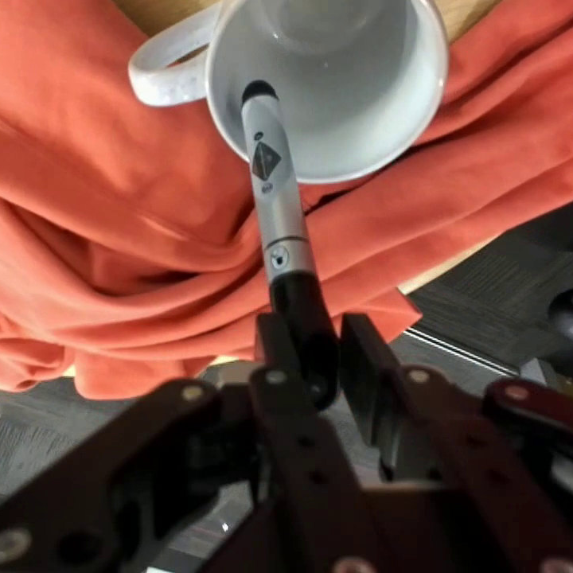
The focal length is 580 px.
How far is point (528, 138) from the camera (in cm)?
31.7
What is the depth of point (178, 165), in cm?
33.1
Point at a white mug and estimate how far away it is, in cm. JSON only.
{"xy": [347, 54], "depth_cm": 28.3}
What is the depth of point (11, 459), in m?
2.193
